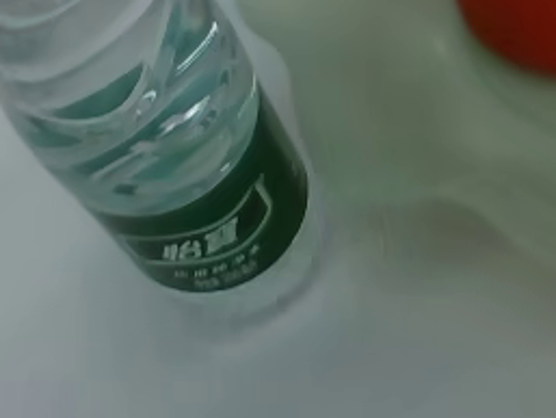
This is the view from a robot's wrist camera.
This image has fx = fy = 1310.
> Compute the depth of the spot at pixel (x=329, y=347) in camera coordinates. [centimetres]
39.8 centimetres
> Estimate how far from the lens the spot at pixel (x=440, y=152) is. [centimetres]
40.2 centimetres
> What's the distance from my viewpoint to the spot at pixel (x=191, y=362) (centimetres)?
40.8 centimetres
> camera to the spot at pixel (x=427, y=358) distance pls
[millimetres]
388 millimetres
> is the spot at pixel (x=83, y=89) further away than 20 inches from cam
no
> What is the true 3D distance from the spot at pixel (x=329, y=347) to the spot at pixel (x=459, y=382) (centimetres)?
4.2 centimetres
